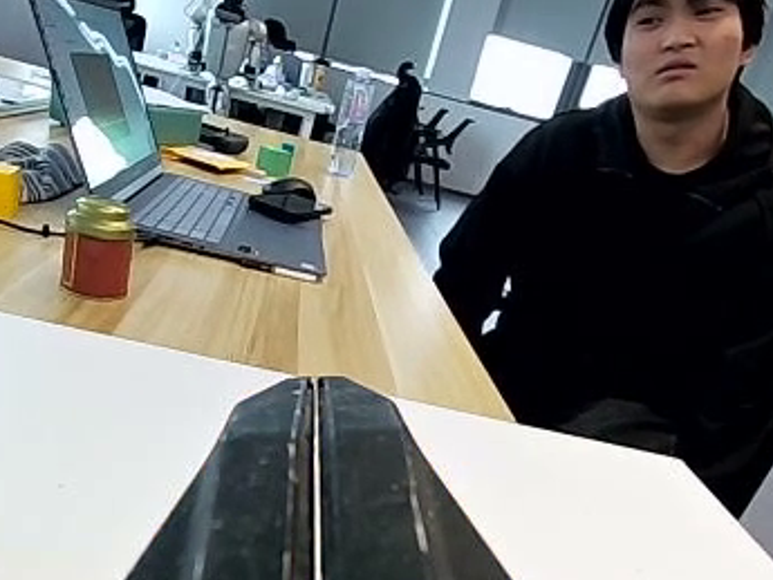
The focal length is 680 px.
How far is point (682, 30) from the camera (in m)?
0.876
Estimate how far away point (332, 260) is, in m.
0.877
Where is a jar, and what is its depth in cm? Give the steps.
Position in the image: (99, 225)
Edges: (94, 295), (102, 199)
Size in the image = √((102 − 94)² + (295 − 199)²) = 96 px
Real size ≈ 7.5 cm
Distance from the camera = focal length × real size / size in the image = 680 × 7.5 / 96 = 53.1 cm
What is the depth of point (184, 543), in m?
0.065
